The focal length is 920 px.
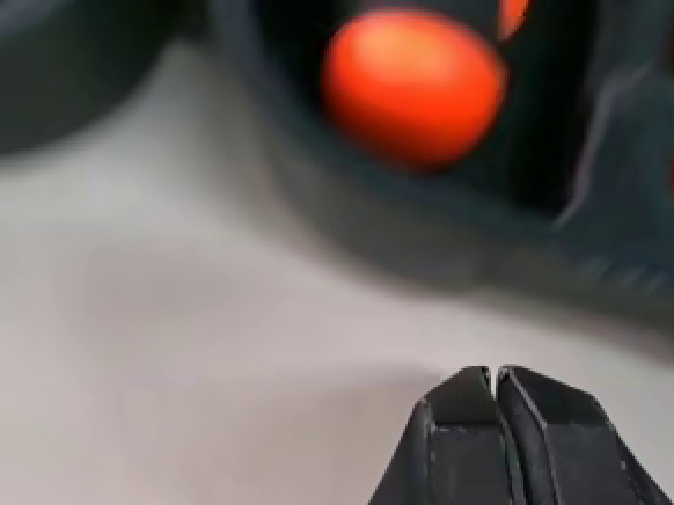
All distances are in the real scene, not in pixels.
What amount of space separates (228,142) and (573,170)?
4.6cm

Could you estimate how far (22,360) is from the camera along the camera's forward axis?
11.4 centimetres

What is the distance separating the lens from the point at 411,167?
113 millimetres

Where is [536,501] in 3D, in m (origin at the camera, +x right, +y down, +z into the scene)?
(0.015, 0.019, 0.066)

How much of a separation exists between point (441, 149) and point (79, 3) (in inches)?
1.75

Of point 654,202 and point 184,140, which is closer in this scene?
point 654,202

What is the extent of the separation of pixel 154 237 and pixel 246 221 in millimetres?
12

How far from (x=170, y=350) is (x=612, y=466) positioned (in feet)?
0.20

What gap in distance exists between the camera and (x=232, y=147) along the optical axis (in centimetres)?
12.6

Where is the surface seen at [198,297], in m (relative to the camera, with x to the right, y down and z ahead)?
(-0.017, 0.006, 0.118)

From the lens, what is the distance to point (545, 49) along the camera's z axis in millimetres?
121

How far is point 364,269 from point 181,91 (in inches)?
1.40

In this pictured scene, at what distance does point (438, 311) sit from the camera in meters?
0.12

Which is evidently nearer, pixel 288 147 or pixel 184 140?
pixel 288 147

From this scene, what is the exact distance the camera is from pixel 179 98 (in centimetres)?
12.9

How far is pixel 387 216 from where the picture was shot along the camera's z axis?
4.09 inches

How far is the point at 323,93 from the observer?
0.11 metres

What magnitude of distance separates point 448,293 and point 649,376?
2.8 centimetres

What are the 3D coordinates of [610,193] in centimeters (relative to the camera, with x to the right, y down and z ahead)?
(3.1, -0.7, 10.4)

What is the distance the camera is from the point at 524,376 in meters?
0.09
